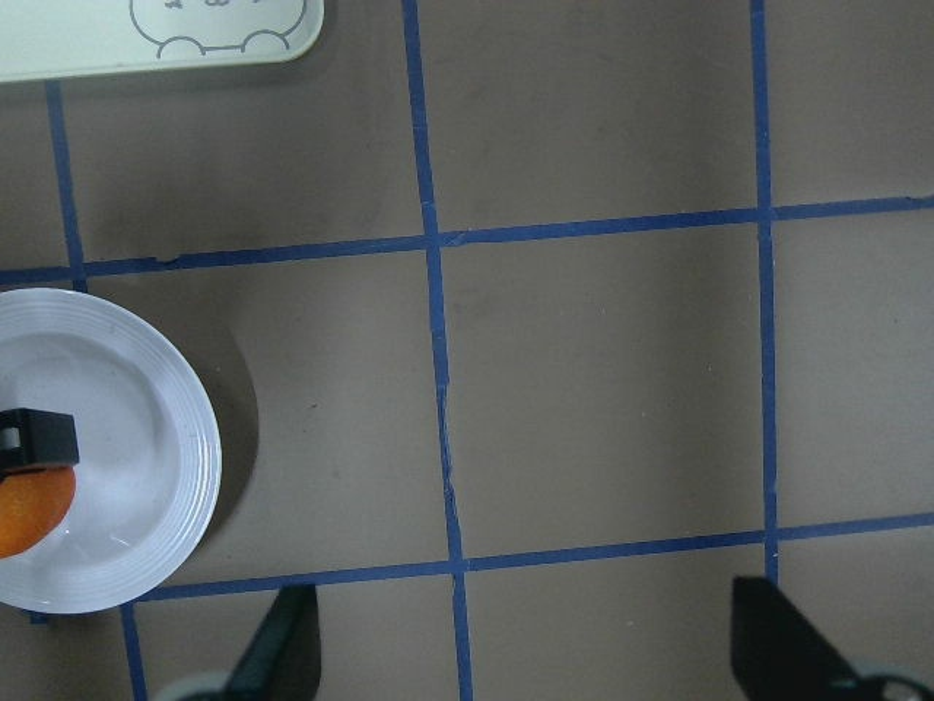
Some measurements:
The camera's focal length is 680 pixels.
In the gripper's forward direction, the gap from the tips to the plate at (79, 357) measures 30 cm.
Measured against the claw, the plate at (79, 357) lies left.
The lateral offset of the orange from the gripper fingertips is 27 cm left.
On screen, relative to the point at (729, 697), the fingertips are higher.
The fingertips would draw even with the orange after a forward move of 24 cm.
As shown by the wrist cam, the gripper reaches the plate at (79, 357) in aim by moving up.
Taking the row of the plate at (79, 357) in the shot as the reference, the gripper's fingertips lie below it.
